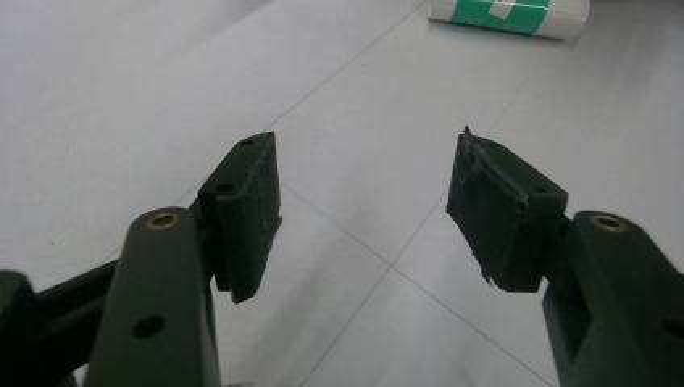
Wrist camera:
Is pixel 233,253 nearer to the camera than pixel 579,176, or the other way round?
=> Looks like pixel 233,253.
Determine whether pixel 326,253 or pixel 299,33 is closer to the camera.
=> Looks like pixel 326,253.
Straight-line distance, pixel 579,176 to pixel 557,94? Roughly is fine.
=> About 6 centimeters apart.
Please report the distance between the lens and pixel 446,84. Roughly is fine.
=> It's roughly 21 centimeters from the lens.
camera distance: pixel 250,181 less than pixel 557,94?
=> yep
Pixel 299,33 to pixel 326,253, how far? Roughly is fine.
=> They're about 15 centimeters apart.
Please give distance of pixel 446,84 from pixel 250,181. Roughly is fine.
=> It's about 16 centimeters.
